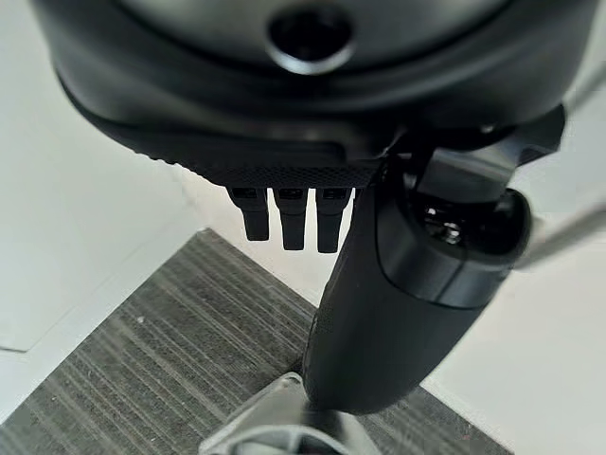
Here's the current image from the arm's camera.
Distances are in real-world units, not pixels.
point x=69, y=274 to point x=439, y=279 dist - 549 millimetres
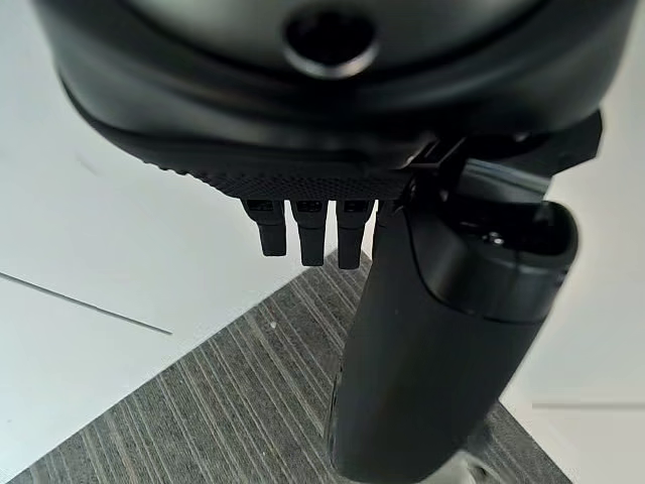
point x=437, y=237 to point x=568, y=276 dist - 231 millimetres
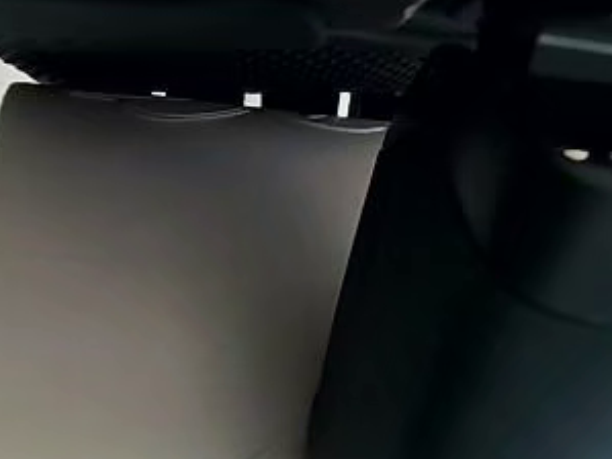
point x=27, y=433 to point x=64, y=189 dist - 35 millimetres
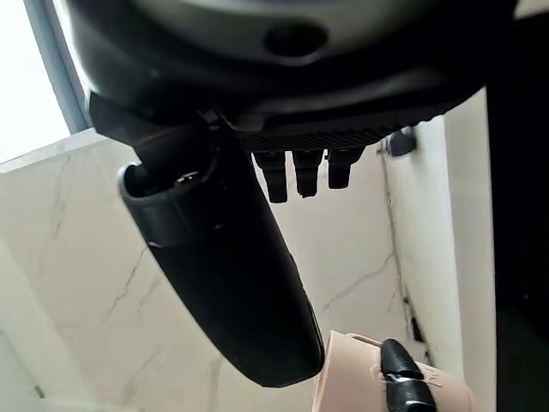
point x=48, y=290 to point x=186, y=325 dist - 632 millimetres
